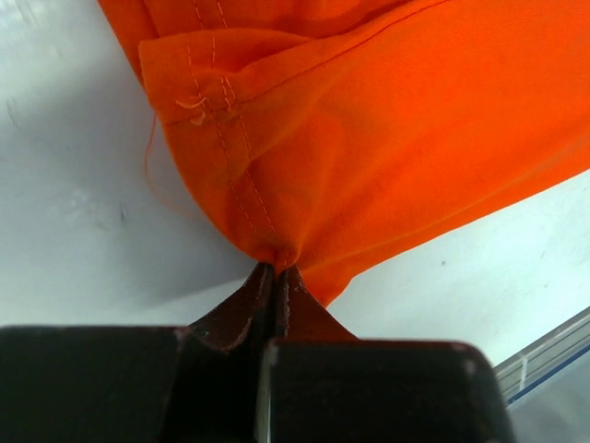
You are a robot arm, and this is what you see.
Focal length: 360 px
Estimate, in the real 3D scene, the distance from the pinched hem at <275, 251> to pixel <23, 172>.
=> approx. 8.2 cm
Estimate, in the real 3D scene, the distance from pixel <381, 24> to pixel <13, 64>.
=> approx. 10.5 cm
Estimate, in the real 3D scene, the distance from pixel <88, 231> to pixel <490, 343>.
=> approx. 29.0 cm
